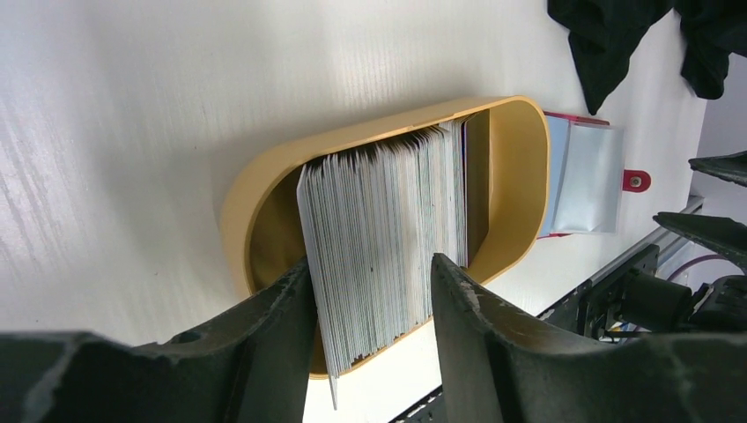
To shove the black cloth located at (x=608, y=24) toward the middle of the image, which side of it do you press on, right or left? Right.
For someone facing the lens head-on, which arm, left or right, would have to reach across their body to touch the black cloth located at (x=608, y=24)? Right.
